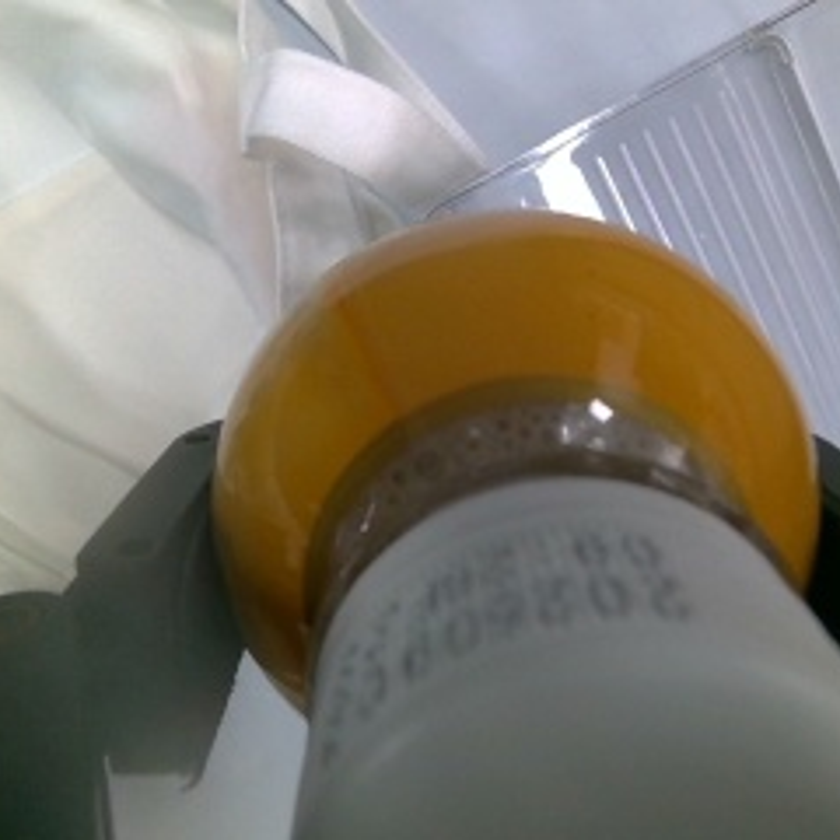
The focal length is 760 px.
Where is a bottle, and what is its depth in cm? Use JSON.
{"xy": [519, 502], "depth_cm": 6.0}
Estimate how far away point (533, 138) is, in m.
0.292
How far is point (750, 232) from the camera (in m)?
0.297
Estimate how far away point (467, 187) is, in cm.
22.1
